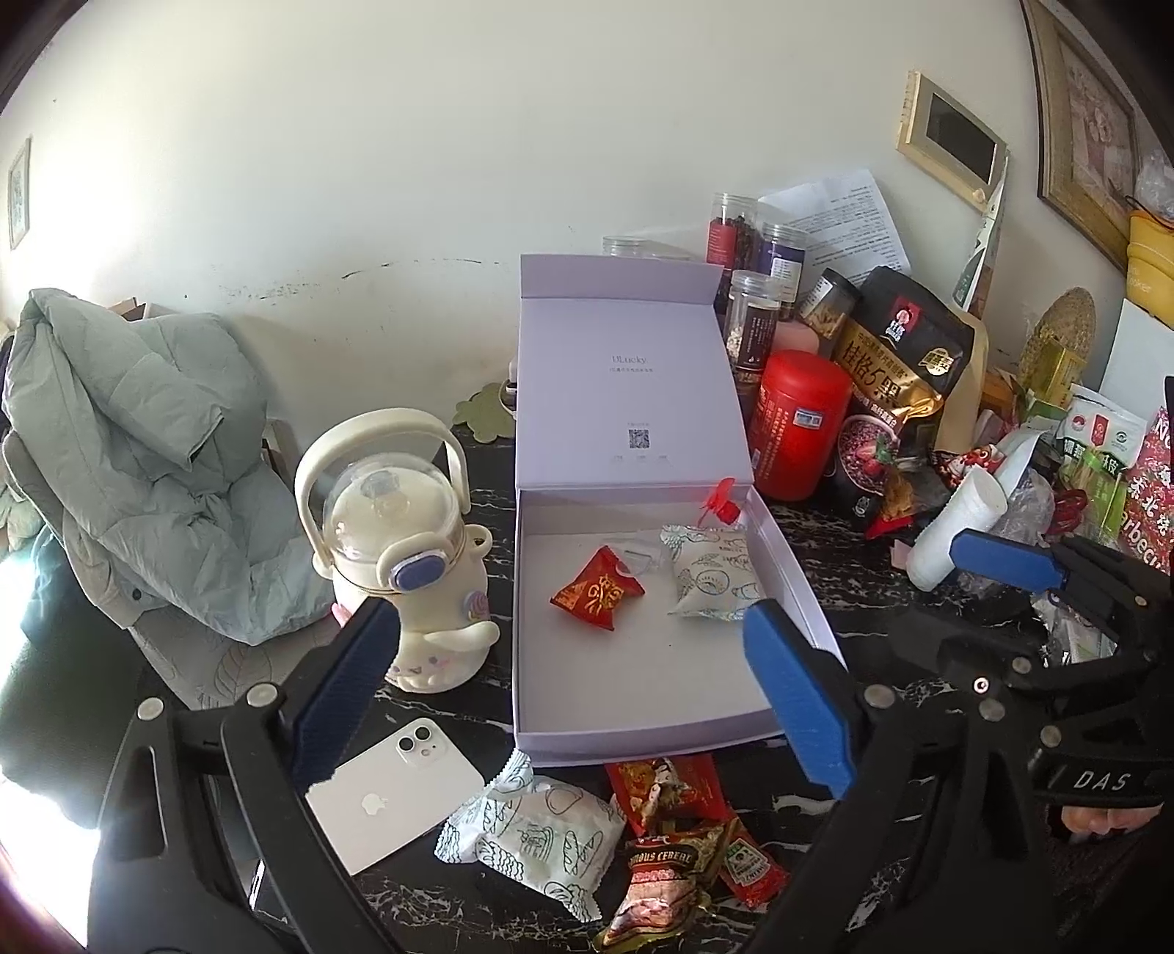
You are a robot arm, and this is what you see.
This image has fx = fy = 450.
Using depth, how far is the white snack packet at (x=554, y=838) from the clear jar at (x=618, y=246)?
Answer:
58.3cm.
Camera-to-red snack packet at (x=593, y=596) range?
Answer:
33.8cm.
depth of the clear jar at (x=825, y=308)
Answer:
47.1cm.
